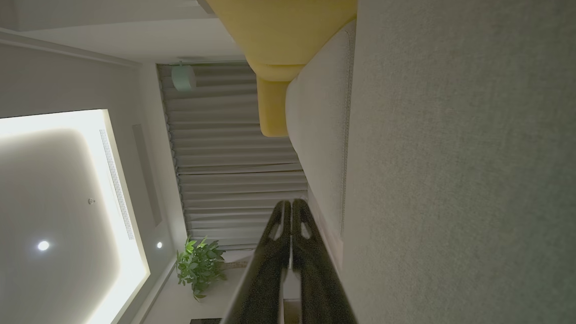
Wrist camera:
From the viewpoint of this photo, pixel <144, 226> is 330 centimetres away.
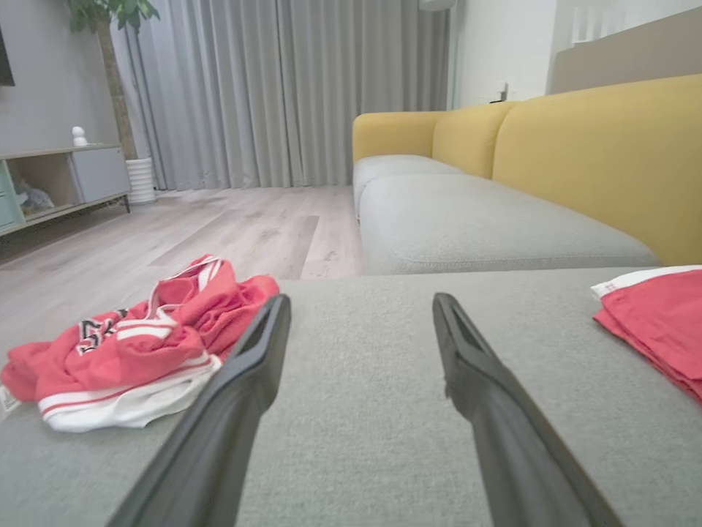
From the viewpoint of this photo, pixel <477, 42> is 264 centimetres away.
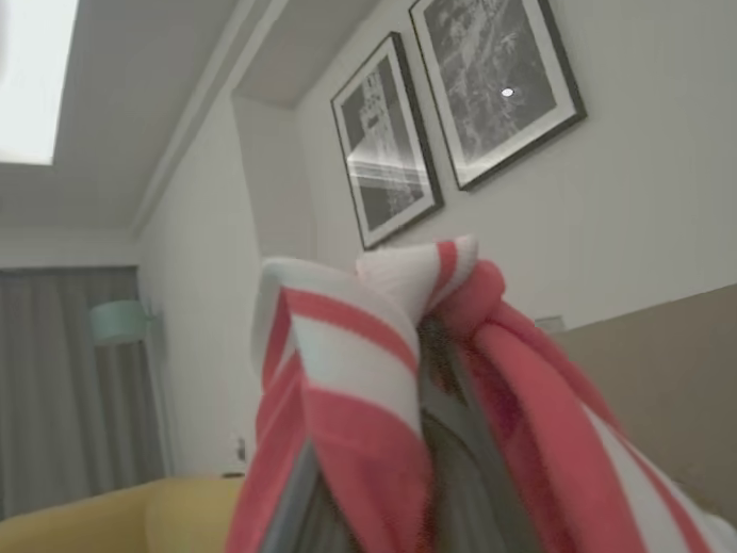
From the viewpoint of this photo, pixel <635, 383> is 81 centimetres away.
